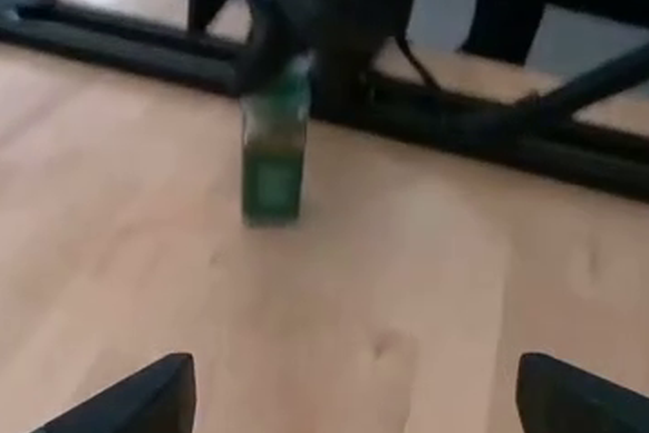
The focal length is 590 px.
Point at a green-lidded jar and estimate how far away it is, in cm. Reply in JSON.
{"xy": [276, 107], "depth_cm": 37.0}
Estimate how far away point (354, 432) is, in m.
0.339
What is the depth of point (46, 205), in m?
0.441
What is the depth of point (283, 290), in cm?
40.4
